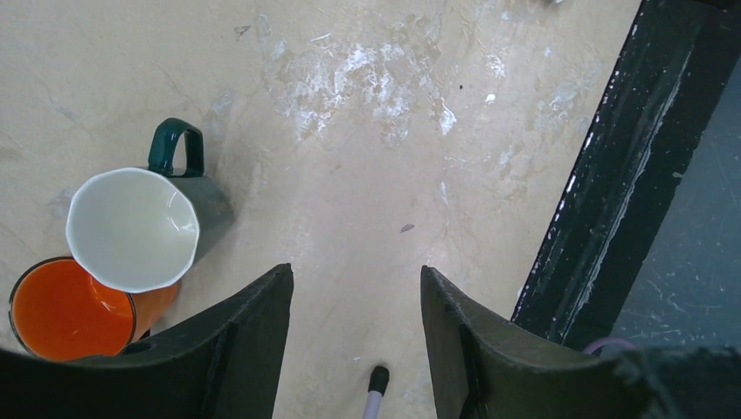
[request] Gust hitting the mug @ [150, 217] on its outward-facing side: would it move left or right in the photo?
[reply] right
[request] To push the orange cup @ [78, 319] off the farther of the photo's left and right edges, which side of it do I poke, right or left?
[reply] left
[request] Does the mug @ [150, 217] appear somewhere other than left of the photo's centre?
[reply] no
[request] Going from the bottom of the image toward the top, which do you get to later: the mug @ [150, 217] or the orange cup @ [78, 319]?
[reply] the mug
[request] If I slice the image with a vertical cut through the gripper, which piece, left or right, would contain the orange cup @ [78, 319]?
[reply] left
